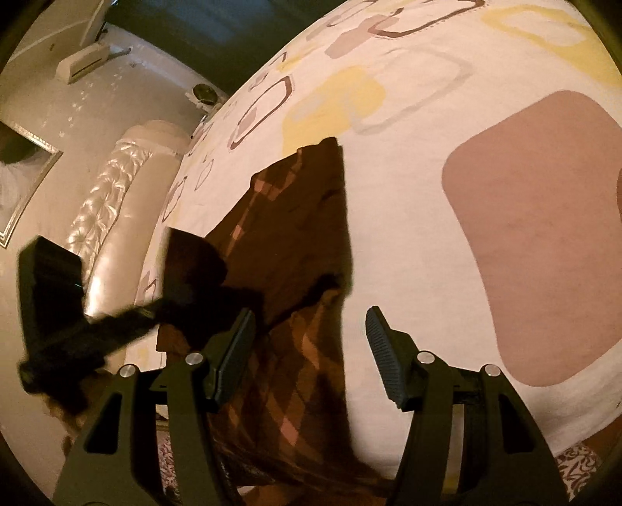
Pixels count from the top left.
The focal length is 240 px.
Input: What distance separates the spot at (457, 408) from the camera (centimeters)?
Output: 9 cm.
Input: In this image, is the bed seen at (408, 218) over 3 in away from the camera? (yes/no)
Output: Yes.
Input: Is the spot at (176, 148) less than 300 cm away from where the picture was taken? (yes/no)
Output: Yes.
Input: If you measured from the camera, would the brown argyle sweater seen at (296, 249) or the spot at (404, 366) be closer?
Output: The spot at (404, 366).
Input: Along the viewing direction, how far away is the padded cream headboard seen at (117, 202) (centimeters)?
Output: 103 cm.
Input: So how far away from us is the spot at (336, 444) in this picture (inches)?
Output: 5 in.
